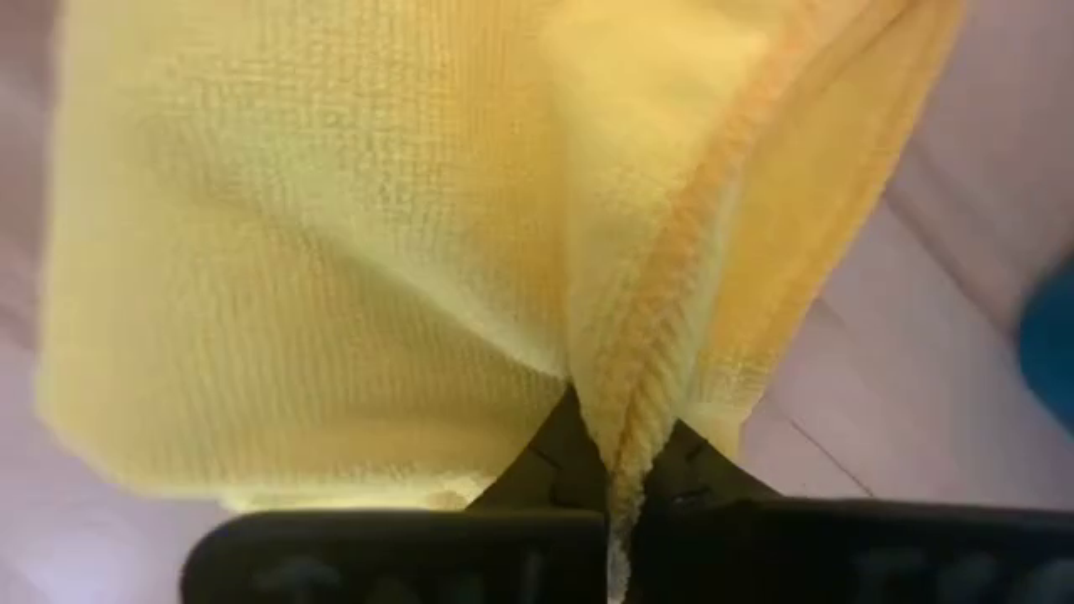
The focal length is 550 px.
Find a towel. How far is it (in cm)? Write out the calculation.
Pixel: (319, 252)
Endpoints: (42, 302), (811, 302)
Apparent size = 811 - 42 = 769 px
Physical size ≈ 16.0 cm
Depth = focal length · physical size / apparent size = 550 · 16.0 / 769 = 11.4 cm
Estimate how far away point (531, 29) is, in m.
0.107
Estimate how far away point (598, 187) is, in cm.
10.2
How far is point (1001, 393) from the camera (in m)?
0.123
